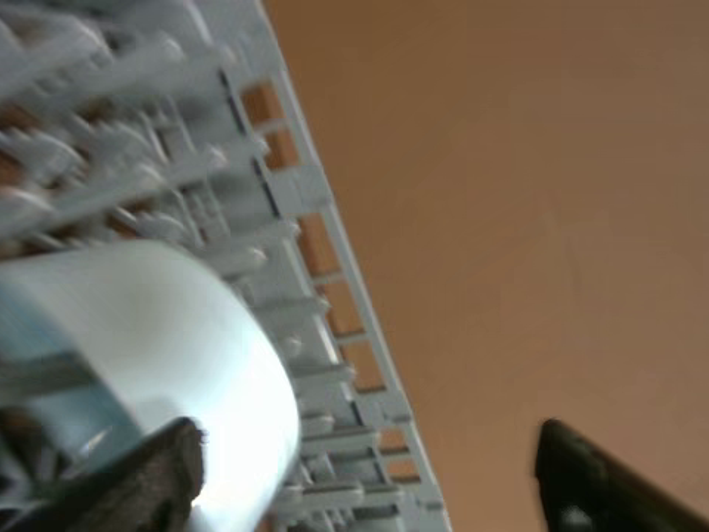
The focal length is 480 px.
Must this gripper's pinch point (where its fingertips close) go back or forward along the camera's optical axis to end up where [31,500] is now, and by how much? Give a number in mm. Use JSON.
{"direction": "forward", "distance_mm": 92}

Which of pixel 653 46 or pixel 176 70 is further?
pixel 653 46

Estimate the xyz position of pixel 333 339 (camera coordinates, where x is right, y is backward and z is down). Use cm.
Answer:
(-1.7, -38.6, 5.9)

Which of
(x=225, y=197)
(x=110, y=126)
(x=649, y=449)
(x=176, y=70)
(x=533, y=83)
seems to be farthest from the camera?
(x=649, y=449)

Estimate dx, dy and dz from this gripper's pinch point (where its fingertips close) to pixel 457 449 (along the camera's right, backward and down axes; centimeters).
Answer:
(11.1, -43.3, 16.9)

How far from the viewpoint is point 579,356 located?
0.47 meters

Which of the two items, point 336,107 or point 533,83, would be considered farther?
point 336,107

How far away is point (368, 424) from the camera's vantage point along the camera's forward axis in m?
0.41

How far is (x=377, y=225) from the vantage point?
1.653 feet

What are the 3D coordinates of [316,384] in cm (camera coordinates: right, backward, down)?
(-3.0, -38.3, 9.5)

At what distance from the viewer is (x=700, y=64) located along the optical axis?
394mm

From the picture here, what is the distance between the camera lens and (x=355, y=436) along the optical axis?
0.40 meters

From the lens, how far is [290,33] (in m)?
0.49

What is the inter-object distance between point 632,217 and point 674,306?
3.70 inches

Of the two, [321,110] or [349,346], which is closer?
[349,346]

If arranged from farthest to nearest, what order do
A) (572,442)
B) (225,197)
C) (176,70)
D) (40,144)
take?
(225,197), (176,70), (40,144), (572,442)

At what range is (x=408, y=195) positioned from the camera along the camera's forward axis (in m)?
0.49

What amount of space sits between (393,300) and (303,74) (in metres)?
0.25

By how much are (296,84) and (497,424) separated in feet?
1.37

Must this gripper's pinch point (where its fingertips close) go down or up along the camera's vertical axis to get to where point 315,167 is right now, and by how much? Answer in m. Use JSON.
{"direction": "up", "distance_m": 0.106}

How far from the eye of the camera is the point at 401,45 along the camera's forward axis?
46.2 centimetres

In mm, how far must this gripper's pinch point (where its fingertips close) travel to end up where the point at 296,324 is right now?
281

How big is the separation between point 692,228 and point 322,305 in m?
0.34

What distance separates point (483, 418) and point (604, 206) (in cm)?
25.1

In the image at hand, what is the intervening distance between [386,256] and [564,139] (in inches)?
8.12

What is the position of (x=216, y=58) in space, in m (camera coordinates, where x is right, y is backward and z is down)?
(-0.093, -0.323, -0.140)

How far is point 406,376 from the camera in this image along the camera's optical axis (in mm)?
524
